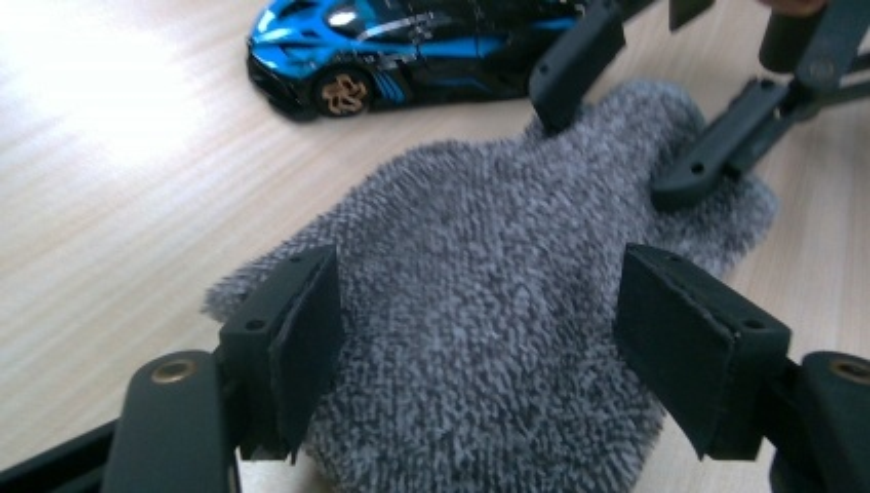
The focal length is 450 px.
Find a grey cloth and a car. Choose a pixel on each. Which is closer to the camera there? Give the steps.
Grey cloth: at (487, 399), depth ≈ 8.1 cm
Car: at (349, 56), depth ≈ 16.6 cm
Compare the depths: 8.1 < 16.6
Answer: grey cloth
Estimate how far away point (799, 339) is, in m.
0.143
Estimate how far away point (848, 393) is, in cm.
5.1
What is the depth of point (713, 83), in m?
0.231
